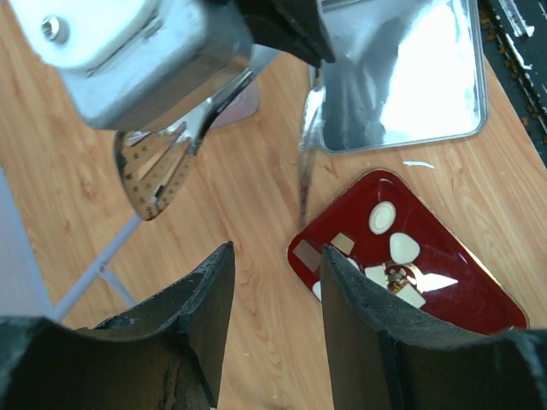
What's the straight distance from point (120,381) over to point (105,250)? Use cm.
Roughly 40.9 cm.

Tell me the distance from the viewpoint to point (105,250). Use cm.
Roughly 41.8 cm.

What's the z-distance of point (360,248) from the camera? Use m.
Roughly 0.435 m.

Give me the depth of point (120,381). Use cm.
Roughly 4.8 cm.

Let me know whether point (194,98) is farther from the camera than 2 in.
Yes.

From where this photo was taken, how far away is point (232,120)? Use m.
Roughly 0.485 m.

